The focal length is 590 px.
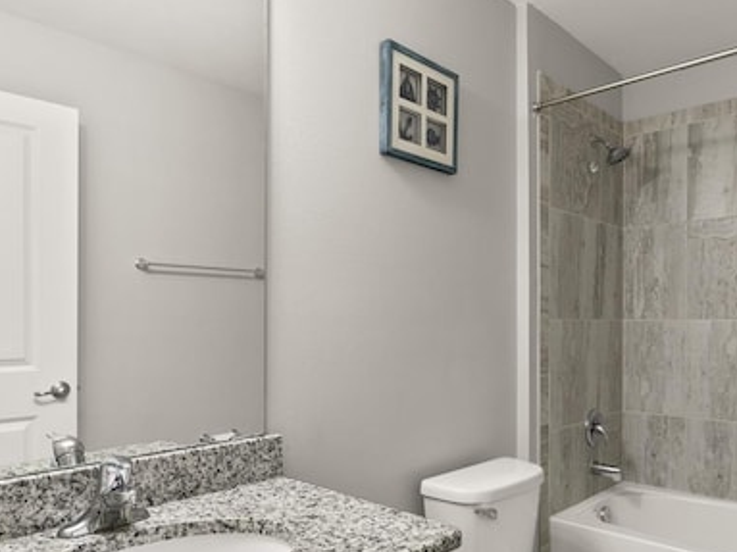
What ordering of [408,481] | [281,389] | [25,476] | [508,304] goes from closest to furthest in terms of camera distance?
[25,476]
[281,389]
[408,481]
[508,304]

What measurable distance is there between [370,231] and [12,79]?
34.6 inches

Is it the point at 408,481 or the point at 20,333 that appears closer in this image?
the point at 20,333

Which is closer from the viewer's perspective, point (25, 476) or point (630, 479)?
point (25, 476)

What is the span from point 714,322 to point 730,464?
2.12 ft

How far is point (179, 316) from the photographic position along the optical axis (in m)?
1.33

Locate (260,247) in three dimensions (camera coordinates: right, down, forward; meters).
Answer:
(-0.25, -0.07, 1.46)

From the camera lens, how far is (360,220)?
66.5 inches

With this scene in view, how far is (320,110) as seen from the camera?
1.61 metres

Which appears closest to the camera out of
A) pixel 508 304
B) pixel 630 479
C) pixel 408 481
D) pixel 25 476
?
pixel 25 476

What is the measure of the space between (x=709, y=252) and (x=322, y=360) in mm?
1975

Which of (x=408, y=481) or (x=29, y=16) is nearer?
(x=29, y=16)

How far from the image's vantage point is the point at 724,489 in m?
2.43

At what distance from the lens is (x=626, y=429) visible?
9.05ft

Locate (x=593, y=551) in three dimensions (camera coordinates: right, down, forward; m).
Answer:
(0.87, 1.06, 2.11)

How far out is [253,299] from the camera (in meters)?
1.44

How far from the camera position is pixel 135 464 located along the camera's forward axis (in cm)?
122

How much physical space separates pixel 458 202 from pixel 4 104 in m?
1.29

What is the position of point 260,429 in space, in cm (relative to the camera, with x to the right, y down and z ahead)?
(-25, 37, 143)

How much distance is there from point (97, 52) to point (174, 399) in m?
0.72

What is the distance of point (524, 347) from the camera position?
220cm

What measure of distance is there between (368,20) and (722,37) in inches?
68.4

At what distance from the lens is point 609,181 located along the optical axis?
2.74 meters
